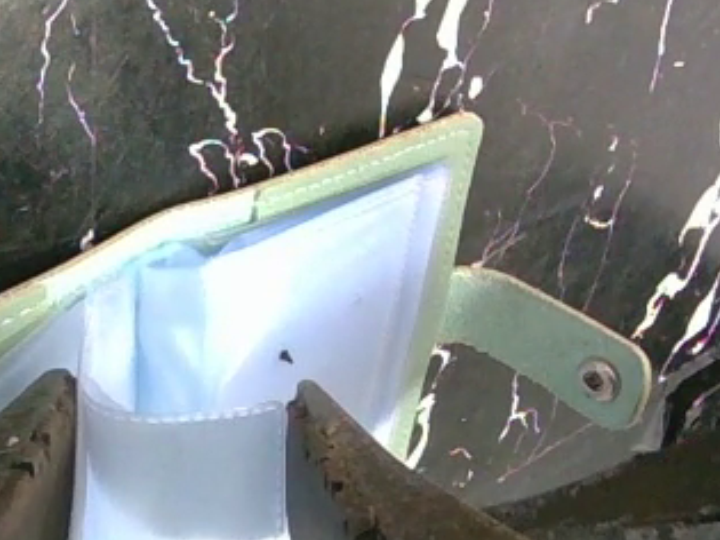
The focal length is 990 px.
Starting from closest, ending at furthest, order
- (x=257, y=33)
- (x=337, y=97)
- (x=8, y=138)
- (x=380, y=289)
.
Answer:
(x=8, y=138) < (x=257, y=33) < (x=337, y=97) < (x=380, y=289)

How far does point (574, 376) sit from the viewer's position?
21.8cm

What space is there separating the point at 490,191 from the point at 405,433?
62 mm

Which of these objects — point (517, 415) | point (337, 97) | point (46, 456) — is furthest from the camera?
point (517, 415)

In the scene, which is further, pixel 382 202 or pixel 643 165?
pixel 643 165

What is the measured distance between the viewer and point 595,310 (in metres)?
0.304

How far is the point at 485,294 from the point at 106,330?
3.86 inches

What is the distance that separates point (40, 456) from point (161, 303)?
0.062 metres

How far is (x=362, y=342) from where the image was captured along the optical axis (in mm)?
206

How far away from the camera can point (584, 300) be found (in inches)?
11.62

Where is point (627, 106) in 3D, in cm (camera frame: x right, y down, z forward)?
(6.3, -4.0, 25.3)

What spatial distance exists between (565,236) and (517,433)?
73 mm

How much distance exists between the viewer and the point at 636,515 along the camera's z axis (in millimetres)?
167

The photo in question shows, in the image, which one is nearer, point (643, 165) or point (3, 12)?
point (3, 12)

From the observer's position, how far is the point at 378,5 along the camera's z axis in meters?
0.173

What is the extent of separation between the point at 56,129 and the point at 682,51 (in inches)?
6.88

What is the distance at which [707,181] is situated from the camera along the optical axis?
0.311 m

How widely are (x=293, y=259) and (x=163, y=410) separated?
0.117 feet

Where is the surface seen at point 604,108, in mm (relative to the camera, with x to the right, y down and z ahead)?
(56, -38, 247)

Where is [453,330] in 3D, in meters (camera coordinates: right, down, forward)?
(0.020, 0.014, 0.235)

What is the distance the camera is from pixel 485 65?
0.204 metres

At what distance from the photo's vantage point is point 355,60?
0.576 ft
